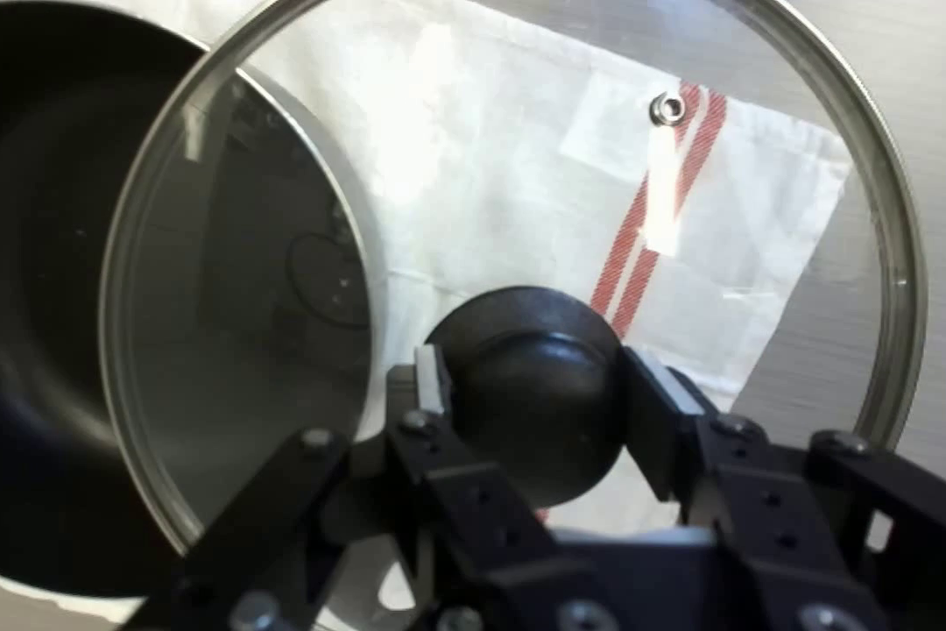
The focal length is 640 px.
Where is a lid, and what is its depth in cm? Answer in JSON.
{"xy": [621, 152], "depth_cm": 33.6}
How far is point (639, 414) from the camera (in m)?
0.153
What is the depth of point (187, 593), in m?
0.083
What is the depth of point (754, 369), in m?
0.363
